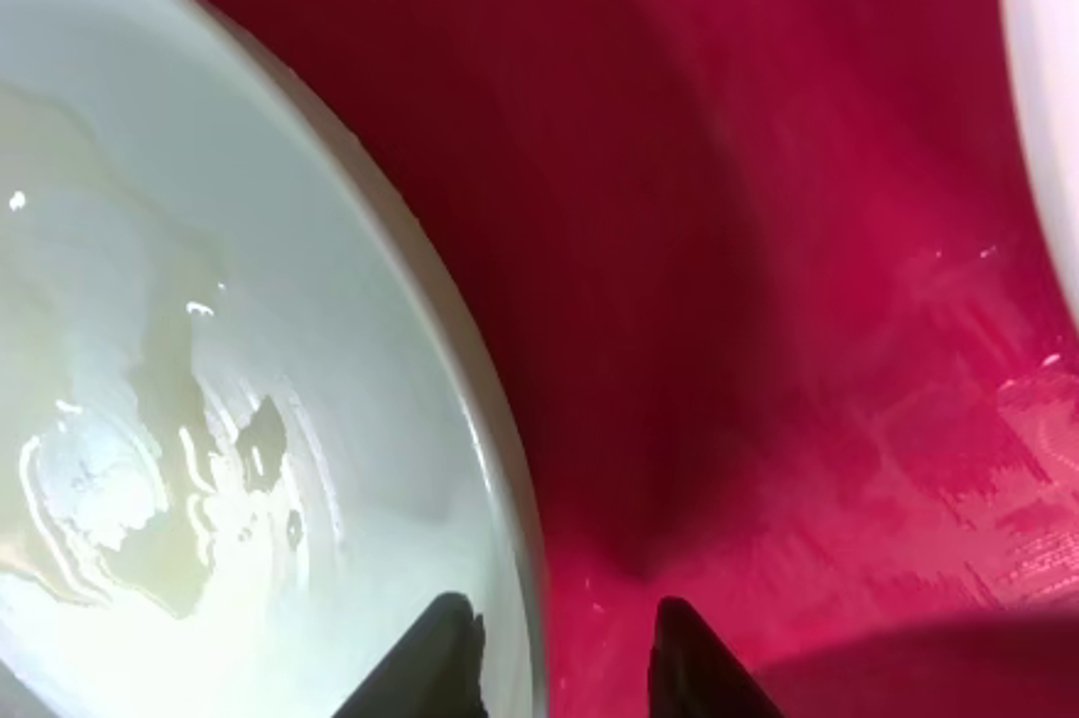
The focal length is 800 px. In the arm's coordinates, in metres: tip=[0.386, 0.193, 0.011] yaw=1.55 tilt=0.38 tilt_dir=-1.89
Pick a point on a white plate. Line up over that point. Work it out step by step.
White plate: pixel (153, 469)
Going straight down, the gripper lands at: (600, 558)
Offset right in the picture ≈ -0.073 m
Offset up in the picture ≈ 0.003 m
Picture right, in the arm's axes = (cos(yaw), sin(yaw)) = (cos(1.55), sin(1.55)) = (0.021, 1.000)
Picture up, in the arm's axes = (-sin(yaw), cos(yaw)) = (-1.000, 0.021)
Move = offset right · picture right + offset up · picture up = -0.073 · (0.021, 1.000) + 0.003 · (-1.000, 0.021) = (-0.005, -0.073) m
New position = tip + move = (0.386, 0.193) + (-0.005, -0.073) = (0.381, 0.120) m
Length of the move = √((-0.005)² + (-0.073)²) = 0.073 m
Lined up before the move (within 0.02 m)? 0.073 ≥ 0.02, so no
